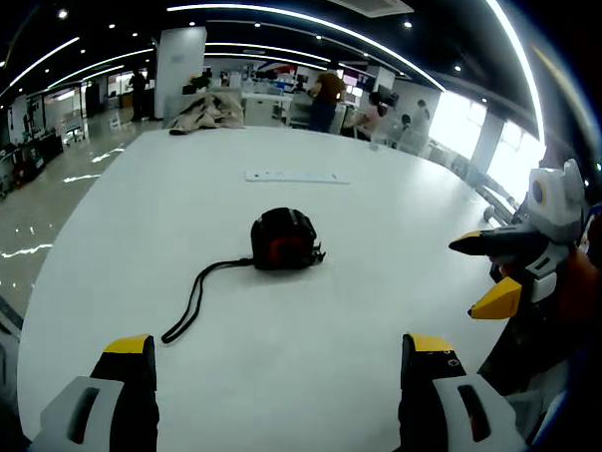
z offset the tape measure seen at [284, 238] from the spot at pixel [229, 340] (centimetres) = 5.9
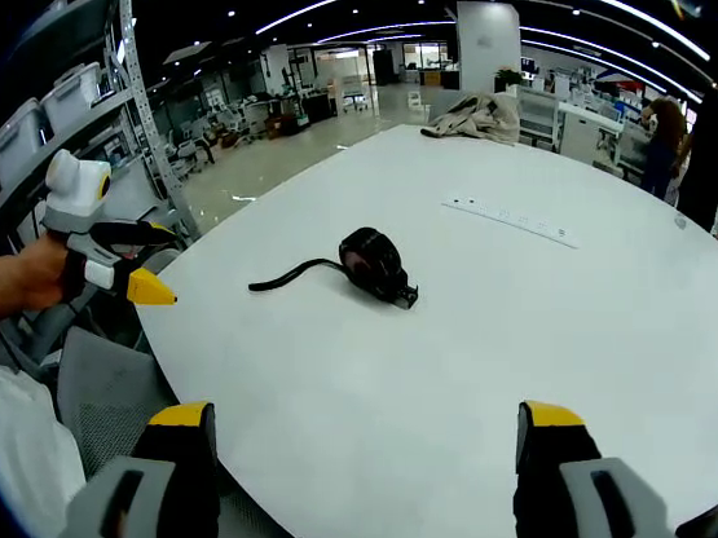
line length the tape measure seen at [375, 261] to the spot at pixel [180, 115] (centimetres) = 606.8
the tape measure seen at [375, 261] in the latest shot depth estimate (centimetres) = 33.2
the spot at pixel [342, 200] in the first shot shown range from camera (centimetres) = 51.4
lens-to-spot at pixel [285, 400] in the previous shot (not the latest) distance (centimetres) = 16.5
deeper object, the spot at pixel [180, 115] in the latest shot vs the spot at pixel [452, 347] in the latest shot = spot at pixel [180, 115] in the latest shot
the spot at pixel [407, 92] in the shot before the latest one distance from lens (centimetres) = 493.0
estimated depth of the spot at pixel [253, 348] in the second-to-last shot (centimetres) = 20.6
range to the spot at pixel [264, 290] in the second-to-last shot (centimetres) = 27.2
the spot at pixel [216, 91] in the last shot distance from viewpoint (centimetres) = 427.8
